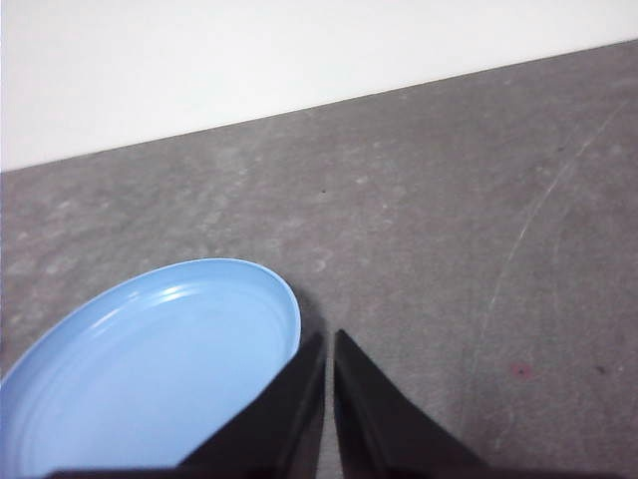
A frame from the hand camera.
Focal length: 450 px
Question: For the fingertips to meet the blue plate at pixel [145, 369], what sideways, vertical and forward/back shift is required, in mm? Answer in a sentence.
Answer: The three-part move needed to put the fingertips on the blue plate at pixel [145, 369] is 124mm left, 121mm down and 149mm forward.

